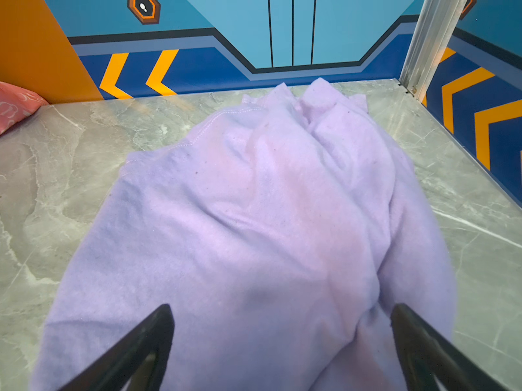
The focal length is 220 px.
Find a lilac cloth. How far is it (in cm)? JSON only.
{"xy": [270, 224], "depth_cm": 18.1}
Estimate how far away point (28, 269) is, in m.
0.19
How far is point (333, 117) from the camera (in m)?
0.24
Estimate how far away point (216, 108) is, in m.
0.35
